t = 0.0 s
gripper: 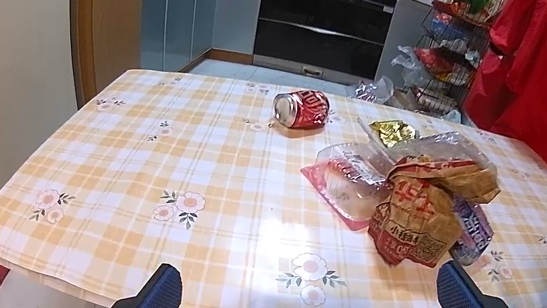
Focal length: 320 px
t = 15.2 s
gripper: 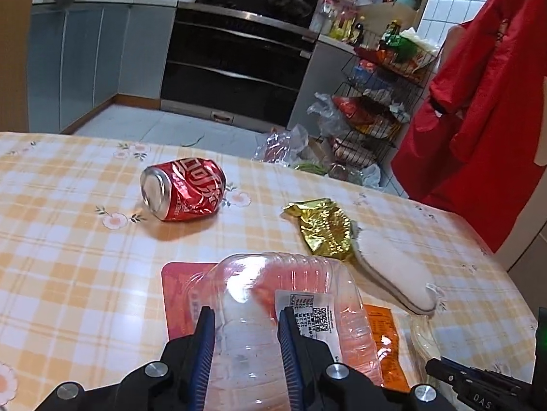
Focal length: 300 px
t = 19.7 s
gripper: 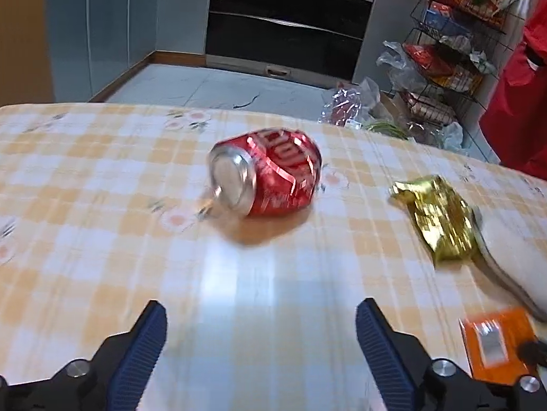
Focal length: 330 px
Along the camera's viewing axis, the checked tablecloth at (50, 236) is 10 inches out.
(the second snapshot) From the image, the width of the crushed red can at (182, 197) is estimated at 4 inches.
